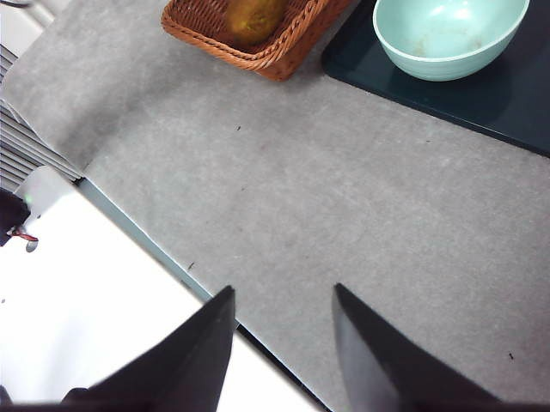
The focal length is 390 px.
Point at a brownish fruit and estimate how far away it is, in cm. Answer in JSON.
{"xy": [251, 19], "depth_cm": 42.3}
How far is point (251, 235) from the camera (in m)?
0.368
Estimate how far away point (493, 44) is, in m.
0.291
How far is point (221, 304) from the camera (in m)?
0.106
